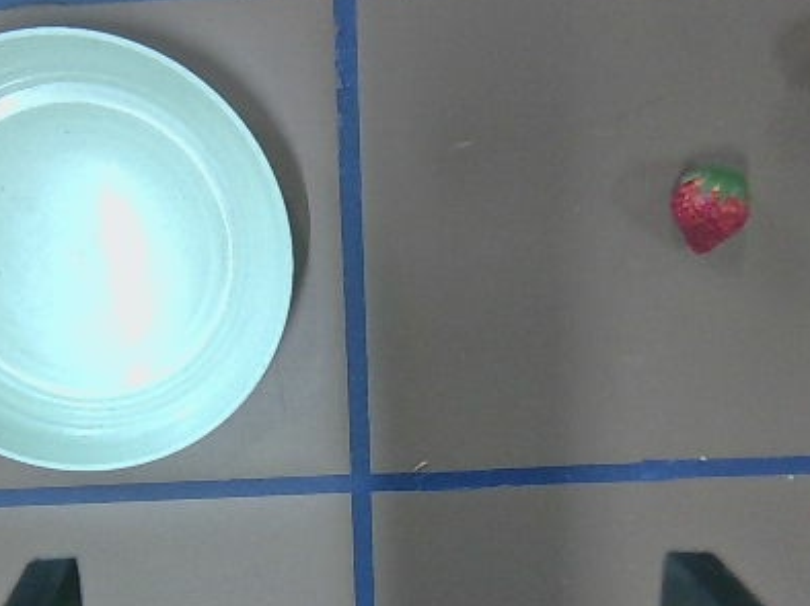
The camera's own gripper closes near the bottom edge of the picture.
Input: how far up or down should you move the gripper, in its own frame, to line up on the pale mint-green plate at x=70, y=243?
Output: Up by 26 millimeters.
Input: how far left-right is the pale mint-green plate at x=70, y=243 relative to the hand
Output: Left by 122 millimeters.
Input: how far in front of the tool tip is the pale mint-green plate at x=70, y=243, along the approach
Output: 288 millimeters.
